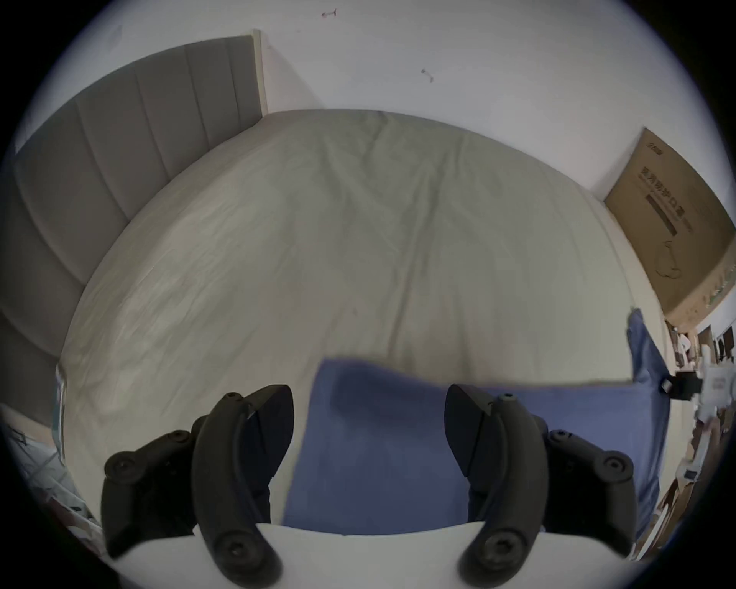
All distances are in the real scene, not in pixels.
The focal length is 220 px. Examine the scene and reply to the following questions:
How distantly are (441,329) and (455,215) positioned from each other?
16.9 centimetres

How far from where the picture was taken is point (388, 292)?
19.3 cm

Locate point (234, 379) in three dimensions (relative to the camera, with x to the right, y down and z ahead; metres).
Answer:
(-0.105, 0.066, 0.143)

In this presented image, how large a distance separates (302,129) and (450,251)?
498 millimetres

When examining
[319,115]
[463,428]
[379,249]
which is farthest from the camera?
[319,115]

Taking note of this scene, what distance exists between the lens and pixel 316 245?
21.8 centimetres

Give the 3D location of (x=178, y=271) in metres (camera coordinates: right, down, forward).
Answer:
(-0.222, -0.028, 0.192)

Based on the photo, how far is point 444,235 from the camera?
239 mm

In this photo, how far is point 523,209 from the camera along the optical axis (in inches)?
11.84

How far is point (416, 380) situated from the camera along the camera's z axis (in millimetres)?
154

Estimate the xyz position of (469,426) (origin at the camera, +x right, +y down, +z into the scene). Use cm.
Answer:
(4.4, 5.7, 7.8)

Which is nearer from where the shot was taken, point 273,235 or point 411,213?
point 273,235

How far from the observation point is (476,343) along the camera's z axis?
0.564 feet

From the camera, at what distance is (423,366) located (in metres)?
0.160

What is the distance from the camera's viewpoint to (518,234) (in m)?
0.260

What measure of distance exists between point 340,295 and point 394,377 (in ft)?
0.268

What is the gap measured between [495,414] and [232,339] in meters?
0.188

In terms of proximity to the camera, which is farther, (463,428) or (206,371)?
(206,371)

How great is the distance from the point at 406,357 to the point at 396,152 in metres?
0.380

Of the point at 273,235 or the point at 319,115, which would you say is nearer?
the point at 273,235

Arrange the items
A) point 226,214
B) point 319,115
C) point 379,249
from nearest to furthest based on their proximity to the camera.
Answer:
1. point 379,249
2. point 226,214
3. point 319,115

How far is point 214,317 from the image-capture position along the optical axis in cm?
16.8

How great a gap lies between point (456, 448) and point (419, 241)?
0.199m
